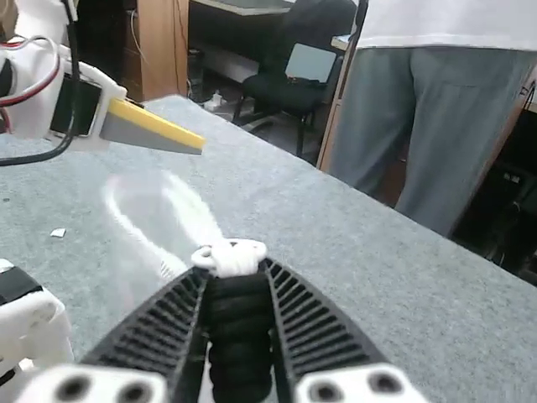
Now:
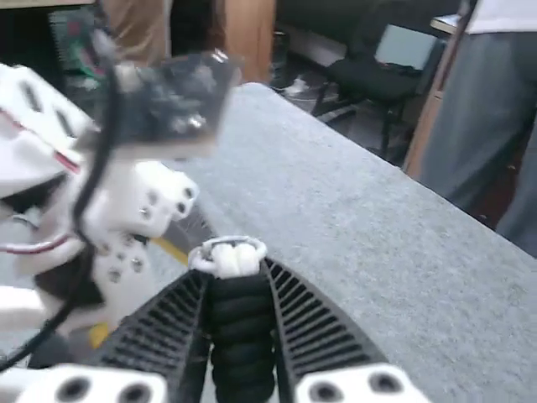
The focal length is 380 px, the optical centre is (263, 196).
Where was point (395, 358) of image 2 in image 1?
hidden
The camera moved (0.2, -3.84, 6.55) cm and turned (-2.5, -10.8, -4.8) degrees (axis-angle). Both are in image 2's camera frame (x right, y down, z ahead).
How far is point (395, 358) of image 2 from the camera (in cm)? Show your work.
Same point in image 1: hidden, so can't triangulate
Depth by eye ≈ 37.8 cm
